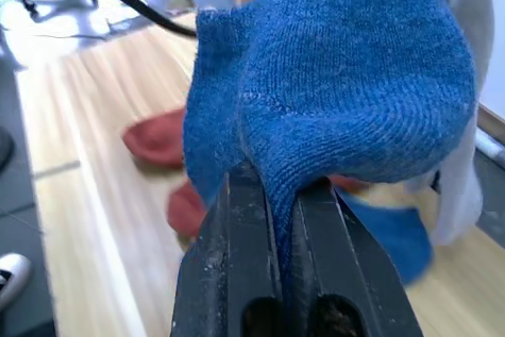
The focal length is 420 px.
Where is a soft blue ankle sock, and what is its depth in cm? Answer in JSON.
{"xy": [349, 83], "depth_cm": 9.5}
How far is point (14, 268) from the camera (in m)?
1.023
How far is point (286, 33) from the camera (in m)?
0.099
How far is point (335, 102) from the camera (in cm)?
9.3
